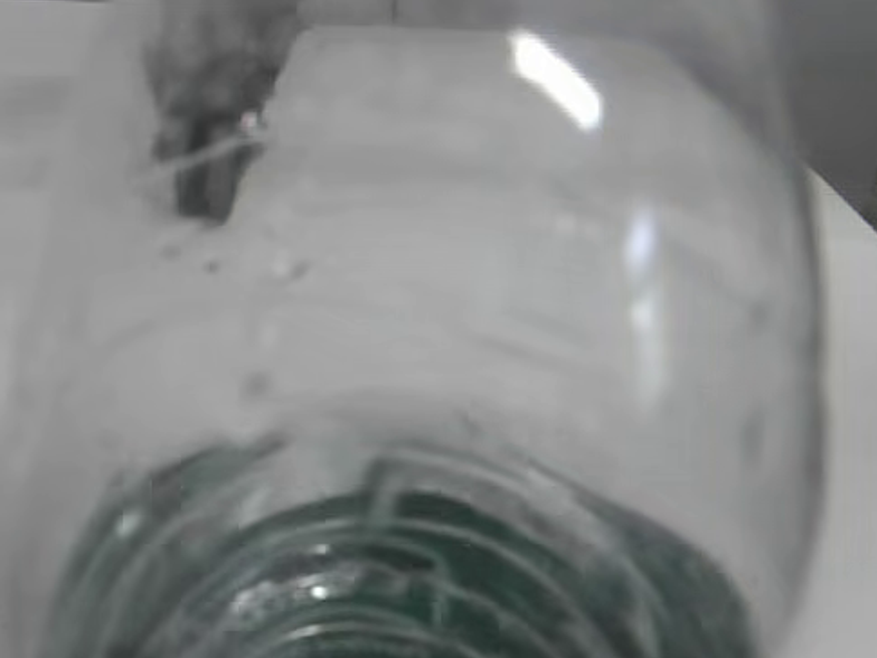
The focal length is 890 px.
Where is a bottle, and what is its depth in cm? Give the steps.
Position in the image: (420, 404)
Endpoints: (20, 399), (818, 399)
Size in pixels = 818 - 20 = 798 px
True size ≈ 23.0 cm
Distance from the camera = focal length × true size / size in pixels = 890 × 23.0 / 798 = 25.7 cm
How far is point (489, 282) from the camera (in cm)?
30.8
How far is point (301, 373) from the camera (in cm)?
26.2
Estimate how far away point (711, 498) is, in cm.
22.7
